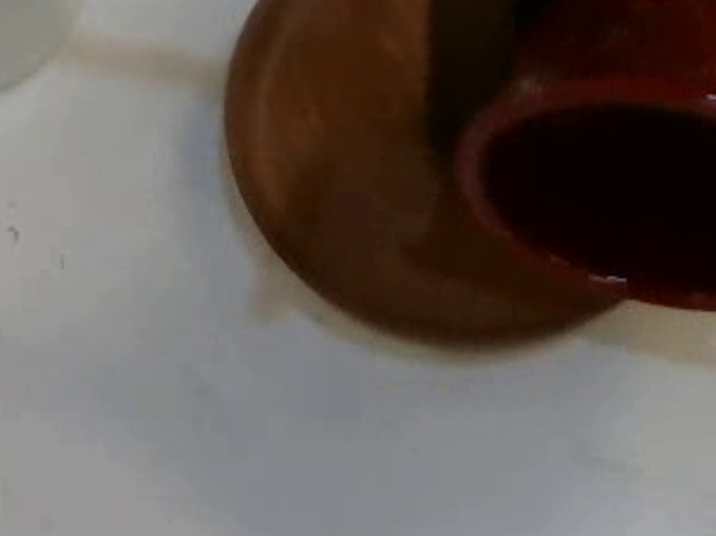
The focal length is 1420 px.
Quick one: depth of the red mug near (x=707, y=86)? 29.9 cm
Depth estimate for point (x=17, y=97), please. 46.6 cm
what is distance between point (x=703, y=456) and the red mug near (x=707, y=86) 14.4 cm
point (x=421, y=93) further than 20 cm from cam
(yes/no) yes
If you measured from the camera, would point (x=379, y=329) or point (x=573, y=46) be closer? point (x=573, y=46)
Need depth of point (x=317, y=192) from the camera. 43.1 cm
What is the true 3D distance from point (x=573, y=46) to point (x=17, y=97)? 21.6 cm
